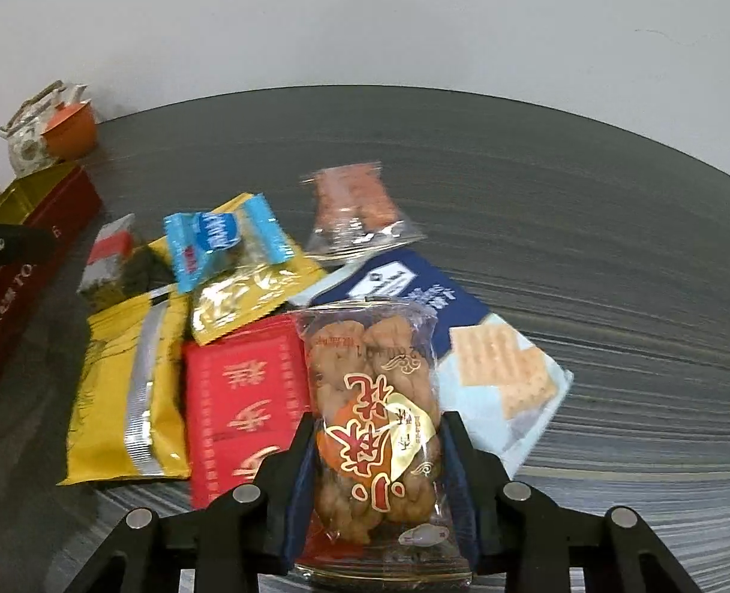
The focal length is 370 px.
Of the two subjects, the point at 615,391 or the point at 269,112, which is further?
the point at 269,112

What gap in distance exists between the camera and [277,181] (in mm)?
255

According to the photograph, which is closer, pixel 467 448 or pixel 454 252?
pixel 467 448

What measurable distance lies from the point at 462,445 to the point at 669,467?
0.385ft

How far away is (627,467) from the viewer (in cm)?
11.4

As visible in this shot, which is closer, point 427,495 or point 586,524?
point 586,524

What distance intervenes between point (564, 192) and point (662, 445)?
0.184 m

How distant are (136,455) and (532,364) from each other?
0.159 meters

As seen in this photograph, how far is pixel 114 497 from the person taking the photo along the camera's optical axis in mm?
118

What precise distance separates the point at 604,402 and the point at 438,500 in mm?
98

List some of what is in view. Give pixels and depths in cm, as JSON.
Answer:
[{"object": "blue sweet", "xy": [220, 238], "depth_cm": 15.9}, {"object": "red pack", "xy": [239, 394], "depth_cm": 13.5}, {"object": "yellow pack", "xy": [123, 394], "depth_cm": 12.9}, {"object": "twist pack", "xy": [376, 400], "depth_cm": 10.3}, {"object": "cracker pack", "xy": [478, 353], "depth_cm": 13.2}]

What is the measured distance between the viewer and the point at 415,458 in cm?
9.5

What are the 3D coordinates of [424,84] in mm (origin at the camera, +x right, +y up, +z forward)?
(65, 241, 366)

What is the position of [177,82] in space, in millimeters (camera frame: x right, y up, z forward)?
(-266, 309, 412)

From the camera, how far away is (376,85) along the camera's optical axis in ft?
1.248

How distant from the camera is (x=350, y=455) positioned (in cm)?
9.6

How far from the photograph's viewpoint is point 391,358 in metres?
0.111

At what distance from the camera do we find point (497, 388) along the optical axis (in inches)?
4.85
